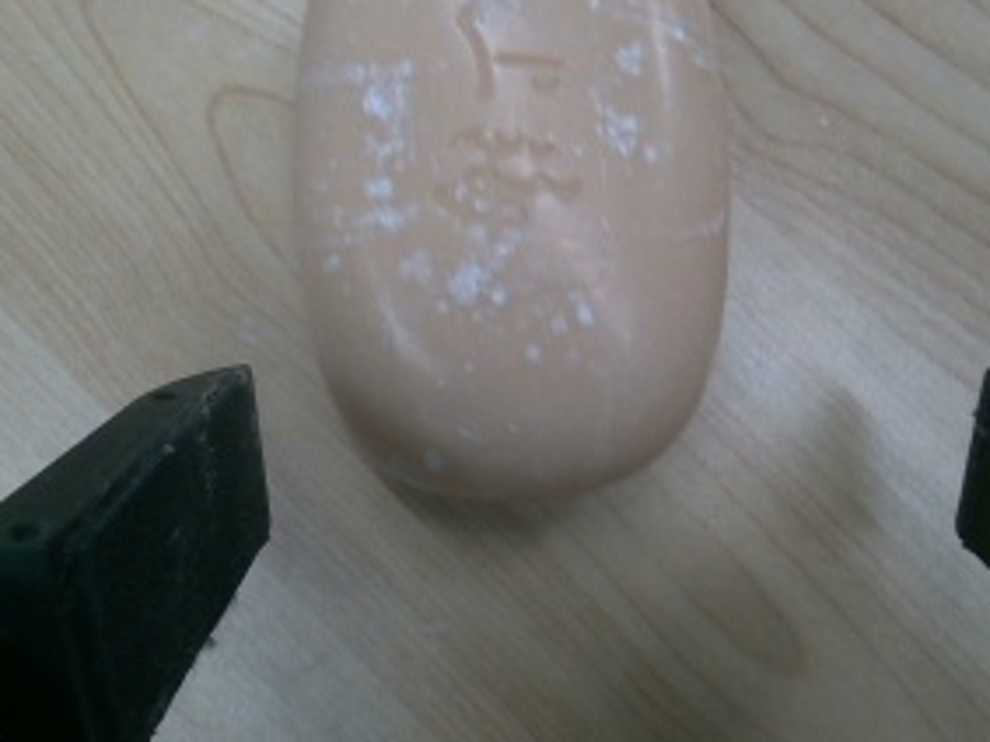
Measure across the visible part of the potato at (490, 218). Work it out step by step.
Real size: about 5.4 cm
Edge pixels: (299, 218), (729, 218)
Size in pixels = 729 - 299 = 430 px
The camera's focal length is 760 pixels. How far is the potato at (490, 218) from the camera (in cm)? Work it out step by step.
Depth = focal length * real size / size in pixels = 760 * 5.4 / 430 = 9.5 cm
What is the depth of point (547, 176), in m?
0.09
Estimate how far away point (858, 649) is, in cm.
11.1
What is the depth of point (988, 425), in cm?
8.5
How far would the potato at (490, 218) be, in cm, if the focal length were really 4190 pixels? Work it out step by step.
Depth = focal length * real size / size in pixels = 4190 * 5.4 / 430 = 52.6 cm
